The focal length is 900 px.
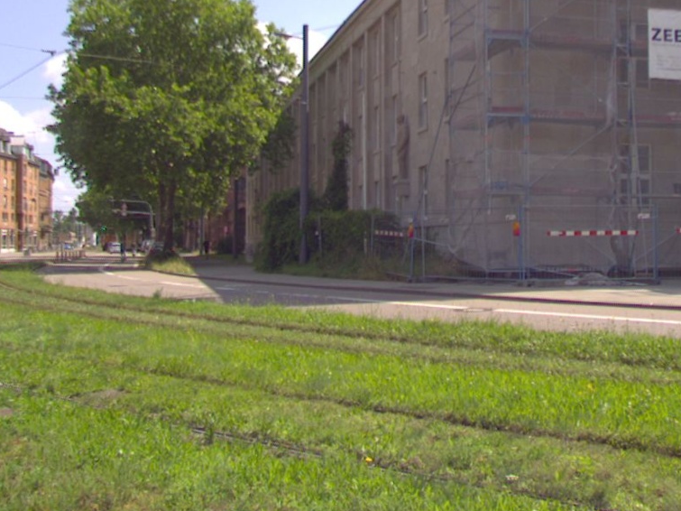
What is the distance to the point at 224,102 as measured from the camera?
50911mm

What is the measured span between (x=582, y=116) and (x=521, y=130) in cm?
185

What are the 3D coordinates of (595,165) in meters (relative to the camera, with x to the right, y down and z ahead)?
(7.40, -2.52, 25.57)

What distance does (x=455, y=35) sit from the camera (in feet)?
85.6

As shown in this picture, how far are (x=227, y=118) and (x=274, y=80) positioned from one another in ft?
21.4

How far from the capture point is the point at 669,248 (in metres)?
26.1

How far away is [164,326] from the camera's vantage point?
15.1 meters

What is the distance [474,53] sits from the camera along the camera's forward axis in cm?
2385

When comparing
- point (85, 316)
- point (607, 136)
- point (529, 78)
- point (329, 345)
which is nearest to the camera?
point (329, 345)

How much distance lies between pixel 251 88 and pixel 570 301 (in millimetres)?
34160

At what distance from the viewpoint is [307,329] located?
14621 millimetres

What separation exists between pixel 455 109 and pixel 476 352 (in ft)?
48.7

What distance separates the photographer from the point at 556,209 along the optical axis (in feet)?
83.2

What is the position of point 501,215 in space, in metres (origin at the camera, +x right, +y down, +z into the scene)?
(4.82, -1.18, 26.61)

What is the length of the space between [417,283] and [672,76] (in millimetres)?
9021

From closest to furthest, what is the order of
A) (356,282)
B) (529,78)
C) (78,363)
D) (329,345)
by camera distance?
(78,363) < (329,345) < (529,78) < (356,282)

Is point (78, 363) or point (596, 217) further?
point (596, 217)

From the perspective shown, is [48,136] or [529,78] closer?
[529,78]

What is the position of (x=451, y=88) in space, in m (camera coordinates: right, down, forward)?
(3.29, -4.80, 26.23)

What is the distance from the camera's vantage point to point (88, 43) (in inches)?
1846

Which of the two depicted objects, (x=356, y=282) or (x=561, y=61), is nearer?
(x=561, y=61)

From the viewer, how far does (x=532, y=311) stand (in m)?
18.2

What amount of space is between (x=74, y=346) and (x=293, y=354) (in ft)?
11.2
